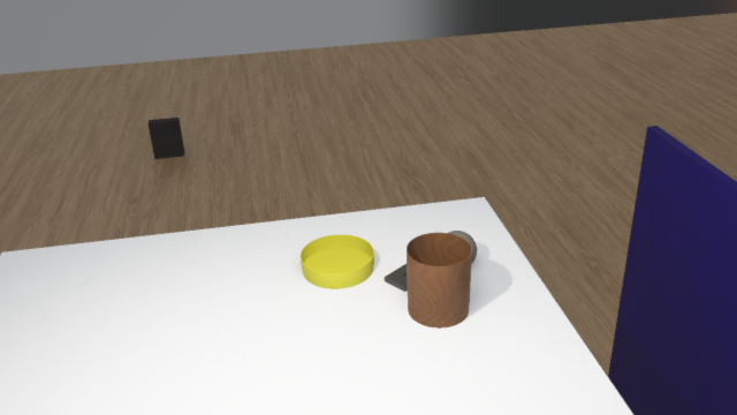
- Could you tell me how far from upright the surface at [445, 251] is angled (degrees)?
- 0°.
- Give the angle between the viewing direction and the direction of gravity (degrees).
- 62°.
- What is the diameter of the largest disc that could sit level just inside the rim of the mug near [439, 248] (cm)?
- 9 cm.
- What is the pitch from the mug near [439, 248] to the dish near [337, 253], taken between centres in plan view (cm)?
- 19 cm.
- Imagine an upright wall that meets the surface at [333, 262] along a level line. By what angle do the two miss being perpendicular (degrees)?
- 0°.
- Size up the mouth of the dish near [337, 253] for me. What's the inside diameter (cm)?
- 11 cm.
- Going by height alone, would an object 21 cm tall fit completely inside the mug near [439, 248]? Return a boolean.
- False
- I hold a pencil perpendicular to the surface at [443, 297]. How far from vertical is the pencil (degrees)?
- 89°.
